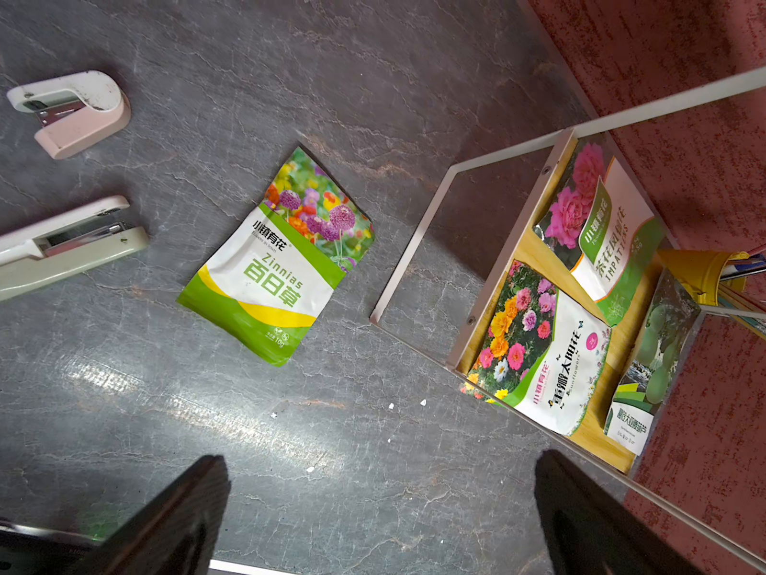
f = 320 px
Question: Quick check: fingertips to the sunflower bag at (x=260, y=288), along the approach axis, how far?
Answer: Around 22.0 centimetres to go.

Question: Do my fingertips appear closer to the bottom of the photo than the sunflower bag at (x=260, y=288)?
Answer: Yes.

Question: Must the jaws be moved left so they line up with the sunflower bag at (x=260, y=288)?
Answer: Yes

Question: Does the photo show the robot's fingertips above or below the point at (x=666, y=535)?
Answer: In the photo, the robot's fingertips are above the point at (x=666, y=535).

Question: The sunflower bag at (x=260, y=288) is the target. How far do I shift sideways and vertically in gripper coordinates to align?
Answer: Move 11.7 centimetres left and 5.8 centimetres down.

